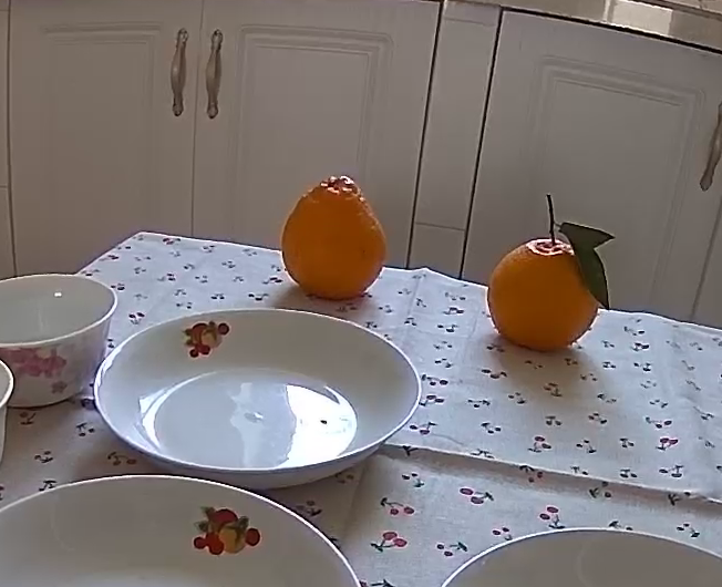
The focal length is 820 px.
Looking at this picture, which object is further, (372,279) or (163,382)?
(372,279)

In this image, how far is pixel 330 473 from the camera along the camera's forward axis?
0.398 metres

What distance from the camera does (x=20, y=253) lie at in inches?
58.24

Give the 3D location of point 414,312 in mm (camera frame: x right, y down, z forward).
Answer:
(41, 15, 637)

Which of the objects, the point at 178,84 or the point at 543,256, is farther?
the point at 178,84

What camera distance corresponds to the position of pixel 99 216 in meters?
1.417

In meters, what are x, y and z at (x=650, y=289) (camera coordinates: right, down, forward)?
(0.454, -0.017, 1.257)

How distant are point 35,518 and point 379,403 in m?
0.211

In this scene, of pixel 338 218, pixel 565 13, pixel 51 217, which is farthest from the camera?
pixel 51 217

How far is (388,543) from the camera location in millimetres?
376

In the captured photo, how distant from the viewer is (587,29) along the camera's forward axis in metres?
1.145

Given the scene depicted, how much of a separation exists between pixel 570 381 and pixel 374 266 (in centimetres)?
17.8

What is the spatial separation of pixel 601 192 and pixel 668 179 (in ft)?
0.341

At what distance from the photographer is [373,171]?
50.99 inches

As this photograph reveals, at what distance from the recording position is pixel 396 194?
51.07 inches

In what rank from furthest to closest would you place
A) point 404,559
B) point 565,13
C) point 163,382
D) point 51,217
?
point 51,217 > point 565,13 > point 163,382 > point 404,559

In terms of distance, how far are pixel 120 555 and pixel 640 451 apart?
12.38 inches

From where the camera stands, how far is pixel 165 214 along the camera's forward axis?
4.567 ft

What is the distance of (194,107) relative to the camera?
1.316 meters

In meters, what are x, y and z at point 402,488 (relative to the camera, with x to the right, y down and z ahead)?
(0.021, 0.101, 0.420)

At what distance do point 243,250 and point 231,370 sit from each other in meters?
0.236

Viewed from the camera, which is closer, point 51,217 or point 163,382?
point 163,382

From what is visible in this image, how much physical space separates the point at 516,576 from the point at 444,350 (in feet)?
0.902
